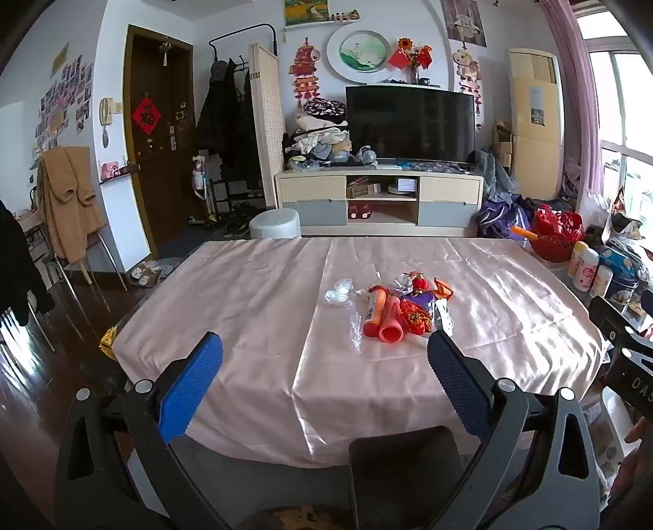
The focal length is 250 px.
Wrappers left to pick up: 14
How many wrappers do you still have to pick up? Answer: I still have 14 wrappers to pick up.
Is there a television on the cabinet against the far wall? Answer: Yes, there is.
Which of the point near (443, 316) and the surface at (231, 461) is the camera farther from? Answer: surface at (231, 461)
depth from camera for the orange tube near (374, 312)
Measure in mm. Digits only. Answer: 390
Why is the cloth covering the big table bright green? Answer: The cloth covering the table isn't green; it's a pale pink.
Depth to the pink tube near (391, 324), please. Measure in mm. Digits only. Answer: 354
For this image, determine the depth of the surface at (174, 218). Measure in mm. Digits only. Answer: 2115
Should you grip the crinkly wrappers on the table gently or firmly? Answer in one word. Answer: Gently
